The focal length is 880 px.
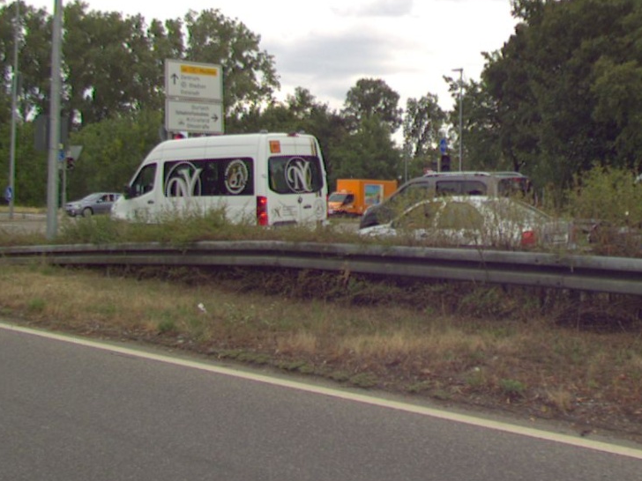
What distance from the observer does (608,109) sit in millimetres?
31267

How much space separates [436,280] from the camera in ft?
28.6

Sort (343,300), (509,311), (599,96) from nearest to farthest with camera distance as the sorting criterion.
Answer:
(509,311)
(343,300)
(599,96)

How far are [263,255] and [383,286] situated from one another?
5.96ft

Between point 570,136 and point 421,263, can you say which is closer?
point 421,263

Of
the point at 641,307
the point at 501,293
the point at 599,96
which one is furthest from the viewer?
the point at 599,96

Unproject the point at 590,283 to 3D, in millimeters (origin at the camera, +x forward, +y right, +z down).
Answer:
(7474, 2349, 364)

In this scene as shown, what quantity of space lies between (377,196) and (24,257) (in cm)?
817

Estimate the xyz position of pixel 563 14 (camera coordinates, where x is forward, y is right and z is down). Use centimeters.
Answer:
(3857, 1107, -1000)

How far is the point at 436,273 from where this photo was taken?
28.6 ft

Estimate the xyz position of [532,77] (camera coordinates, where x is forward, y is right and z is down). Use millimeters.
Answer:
(39491, 9777, -7331)

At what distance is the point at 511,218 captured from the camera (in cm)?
848

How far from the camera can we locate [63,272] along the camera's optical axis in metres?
15.0

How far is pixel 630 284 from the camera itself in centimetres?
720

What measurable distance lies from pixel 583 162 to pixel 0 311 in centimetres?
3041

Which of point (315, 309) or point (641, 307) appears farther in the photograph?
point (315, 309)

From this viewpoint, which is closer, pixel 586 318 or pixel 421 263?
pixel 586 318

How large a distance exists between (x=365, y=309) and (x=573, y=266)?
9.37 feet

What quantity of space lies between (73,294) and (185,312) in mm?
2628

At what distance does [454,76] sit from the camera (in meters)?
47.8

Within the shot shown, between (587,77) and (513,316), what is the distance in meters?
30.2

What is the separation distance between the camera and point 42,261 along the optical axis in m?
15.1

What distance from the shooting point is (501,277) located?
8.17 metres
